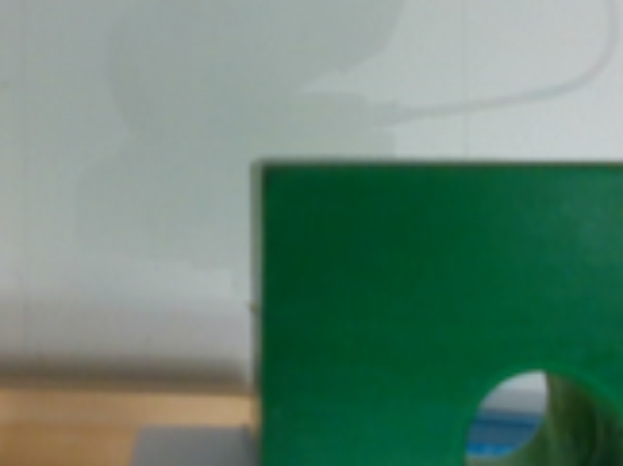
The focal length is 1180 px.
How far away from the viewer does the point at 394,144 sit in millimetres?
292

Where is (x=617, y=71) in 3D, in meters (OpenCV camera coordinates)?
(0.075, -0.040, 0.293)

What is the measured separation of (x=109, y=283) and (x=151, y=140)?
37 millimetres

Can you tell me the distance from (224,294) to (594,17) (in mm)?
113

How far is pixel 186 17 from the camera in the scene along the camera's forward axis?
0.932 feet

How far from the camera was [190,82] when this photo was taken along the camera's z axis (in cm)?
28.6

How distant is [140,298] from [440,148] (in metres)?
0.08

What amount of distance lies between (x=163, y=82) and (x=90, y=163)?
0.088ft

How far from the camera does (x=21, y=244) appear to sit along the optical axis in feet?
0.95

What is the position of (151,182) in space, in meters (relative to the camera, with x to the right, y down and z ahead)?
(-0.039, -0.012, 0.289)

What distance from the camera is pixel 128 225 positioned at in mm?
290

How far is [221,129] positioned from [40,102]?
0.04 metres

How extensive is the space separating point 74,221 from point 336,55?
76 millimetres

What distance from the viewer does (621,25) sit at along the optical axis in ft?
0.96

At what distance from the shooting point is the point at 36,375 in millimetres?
292

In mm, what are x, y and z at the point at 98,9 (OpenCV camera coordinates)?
(-52, -54, 282)

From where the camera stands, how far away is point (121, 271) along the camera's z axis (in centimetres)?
29.1

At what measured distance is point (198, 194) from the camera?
290mm
